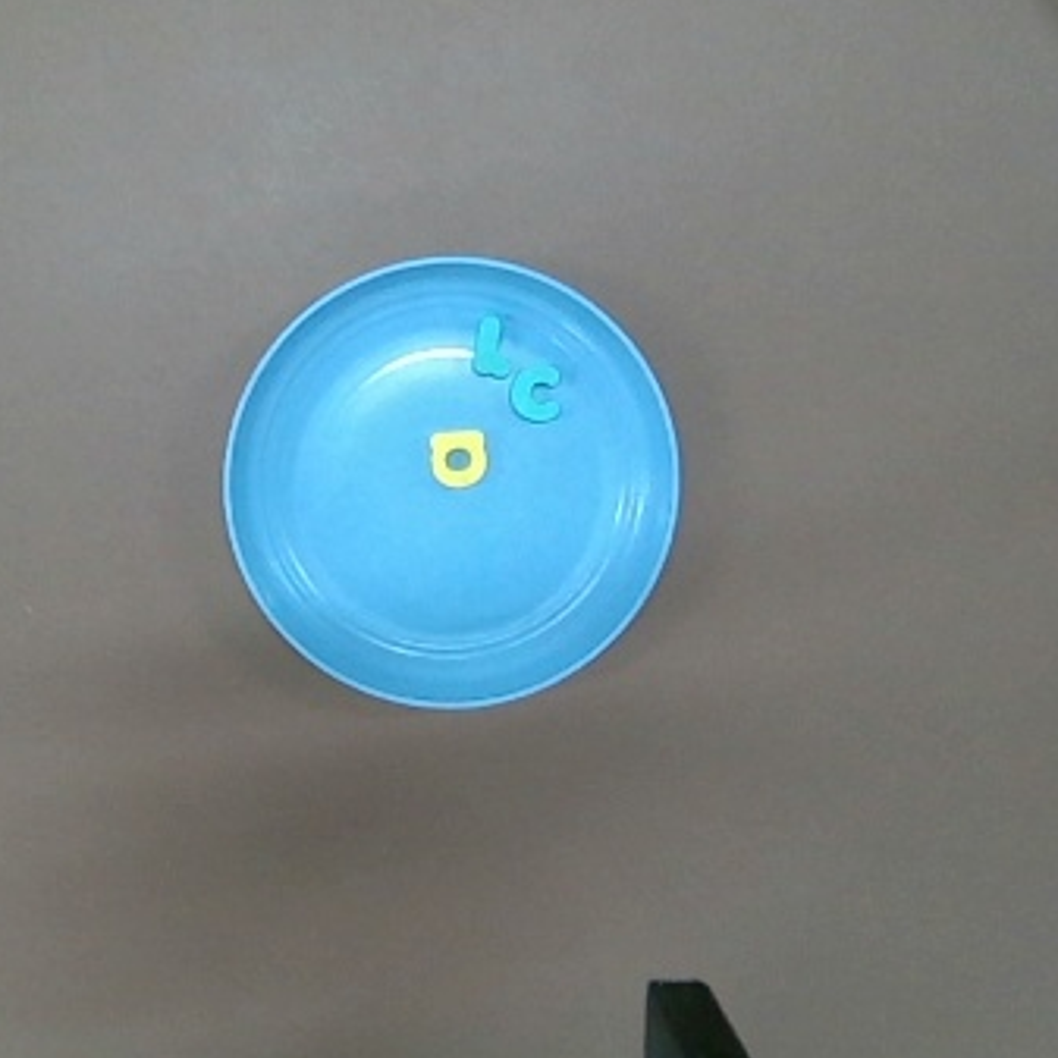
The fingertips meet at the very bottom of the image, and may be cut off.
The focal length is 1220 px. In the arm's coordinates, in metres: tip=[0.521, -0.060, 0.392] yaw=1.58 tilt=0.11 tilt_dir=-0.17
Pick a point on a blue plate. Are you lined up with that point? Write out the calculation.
Blue plate: pixel (359, 572)
Where the gripper would land: (362, 513)
Offset right in the picture ≈ -0.001 m
Offset up in the picture ≈ -0.027 m
Picture right, in the arm's axes = (cos(yaw), sin(yaw)) = (cos(1.58), sin(1.58)) = (-0.009, 1.000)
Picture up, in the arm's axes = (-sin(yaw), cos(yaw)) = (-1.000, -0.009)
Move = offset right × picture right + offset up × picture up = -0.001 × (-0.009, 1.000) + (-0.027) × (-1.000, -0.009) = (0.027, -0.001) m
Target = tip + move = (0.521, -0.060) + (0.027, -0.001) = (0.548, -0.061) m
Length of the move = √(0.027² + (-0.001)²) = 0.027 m
Lined up (within 0.02 m)? 0.027 ≥ 0.02, so no
